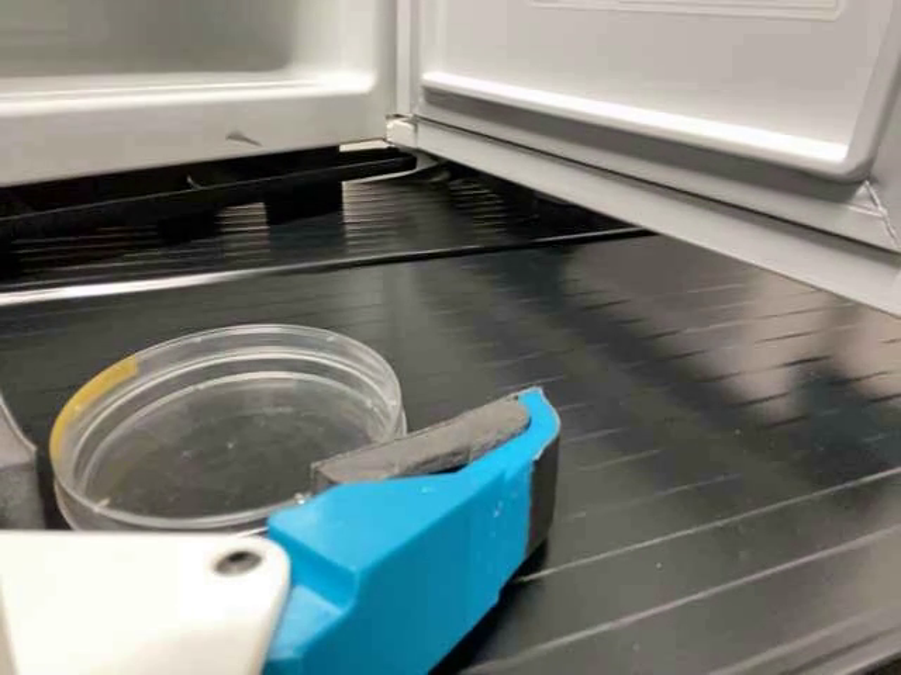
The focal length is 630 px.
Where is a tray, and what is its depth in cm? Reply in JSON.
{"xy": [676, 423], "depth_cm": 21.4}
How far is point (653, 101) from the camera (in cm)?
26.0
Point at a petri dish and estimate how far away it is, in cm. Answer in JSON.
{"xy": [227, 423], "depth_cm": 20.4}
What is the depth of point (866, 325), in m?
0.287
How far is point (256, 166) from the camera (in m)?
0.390
